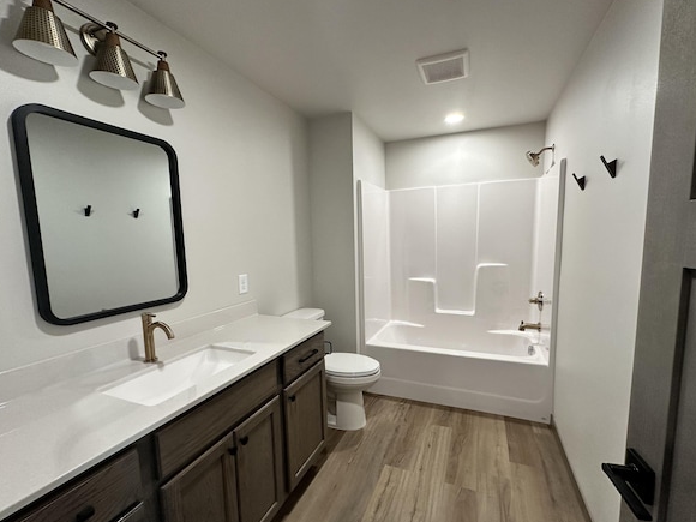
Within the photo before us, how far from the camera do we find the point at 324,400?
6.35 ft

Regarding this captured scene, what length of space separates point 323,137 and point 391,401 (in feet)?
7.65

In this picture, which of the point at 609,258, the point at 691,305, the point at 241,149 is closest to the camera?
the point at 691,305

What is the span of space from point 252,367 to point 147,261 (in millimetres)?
732

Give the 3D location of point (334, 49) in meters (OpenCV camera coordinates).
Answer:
(-0.07, -1.16, 1.79)

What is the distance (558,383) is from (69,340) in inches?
108

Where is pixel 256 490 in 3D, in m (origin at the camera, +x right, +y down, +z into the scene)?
(-0.39, 0.99, 1.35)

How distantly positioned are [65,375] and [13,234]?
1.71 feet

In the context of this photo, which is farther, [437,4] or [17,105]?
[437,4]

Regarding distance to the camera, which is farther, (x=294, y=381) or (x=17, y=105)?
(x=294, y=381)

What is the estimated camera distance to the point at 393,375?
9.05 feet

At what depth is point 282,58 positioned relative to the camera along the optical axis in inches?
74.1

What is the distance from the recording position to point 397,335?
11.3 feet

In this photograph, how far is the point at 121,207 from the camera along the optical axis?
4.67 feet

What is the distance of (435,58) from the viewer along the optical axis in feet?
6.07

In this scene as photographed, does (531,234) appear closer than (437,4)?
No

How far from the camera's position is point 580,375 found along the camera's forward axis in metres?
1.69

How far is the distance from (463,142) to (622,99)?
1994 millimetres

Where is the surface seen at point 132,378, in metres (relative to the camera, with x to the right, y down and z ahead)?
(-0.83, 0.45, 1.24)

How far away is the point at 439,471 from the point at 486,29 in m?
2.44

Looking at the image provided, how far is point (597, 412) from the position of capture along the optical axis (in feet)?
4.72

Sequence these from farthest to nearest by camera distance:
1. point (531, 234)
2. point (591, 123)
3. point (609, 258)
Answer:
point (531, 234) > point (591, 123) > point (609, 258)

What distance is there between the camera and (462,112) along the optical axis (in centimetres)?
267
